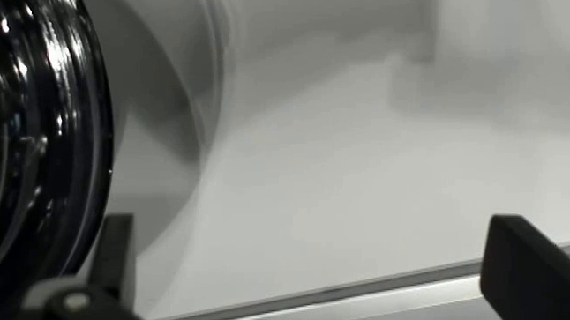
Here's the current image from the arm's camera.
Seen from the camera, the surface at <301, 36> lies at a depth of 13.7 in.
The vector from the surface at <421, 264> to the surface at <278, 199> has a length of 3.4 in.
Of the surface at <278, 199> and the surface at <36, 100>, the one nearer the lens is the surface at <36, 100>.
The z-distance from the camera to the surface at <203, 64> is 13.9 in.
